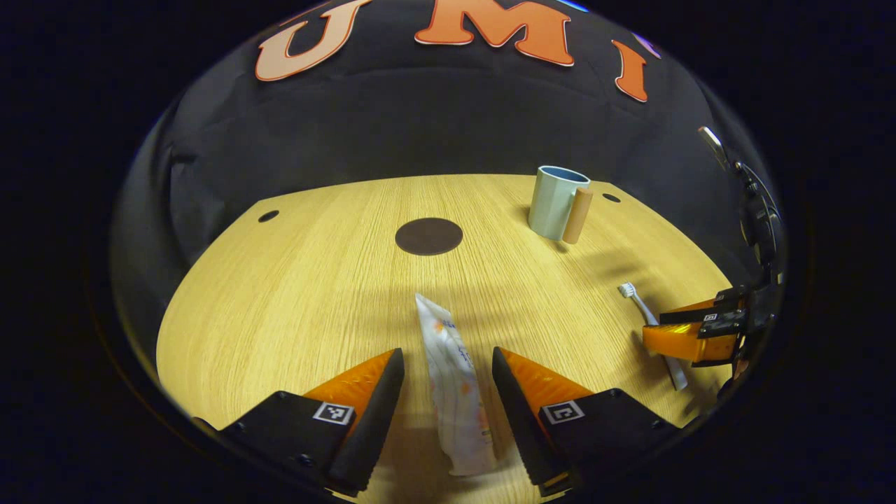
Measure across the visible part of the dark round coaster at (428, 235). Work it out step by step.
Physical size ~ 9.9 cm
Opposite edges: (395, 236), (463, 236)
Apparent size = 463 - 395 = 68 px
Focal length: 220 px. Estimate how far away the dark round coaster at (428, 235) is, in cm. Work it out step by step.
Distance = focal length * physical size / apparent size = 220 * 9.9 / 68 = 32.0 cm
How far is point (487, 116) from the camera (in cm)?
41.4
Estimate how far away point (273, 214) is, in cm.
40.0
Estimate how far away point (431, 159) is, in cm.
49.7
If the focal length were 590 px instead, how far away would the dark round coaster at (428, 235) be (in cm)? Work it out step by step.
Distance = focal length * physical size / apparent size = 590 * 9.9 / 68 = 85.9 cm
